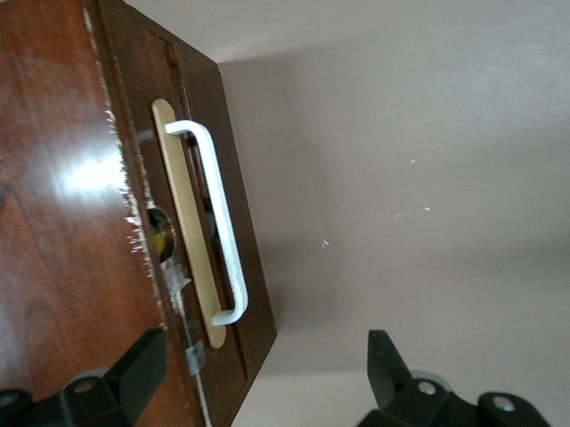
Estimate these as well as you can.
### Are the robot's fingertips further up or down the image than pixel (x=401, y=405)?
Up.

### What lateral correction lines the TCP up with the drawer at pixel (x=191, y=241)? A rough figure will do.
7 cm to the left.

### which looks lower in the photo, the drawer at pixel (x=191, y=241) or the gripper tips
The gripper tips.

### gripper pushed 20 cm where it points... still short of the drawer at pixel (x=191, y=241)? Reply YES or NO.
NO.

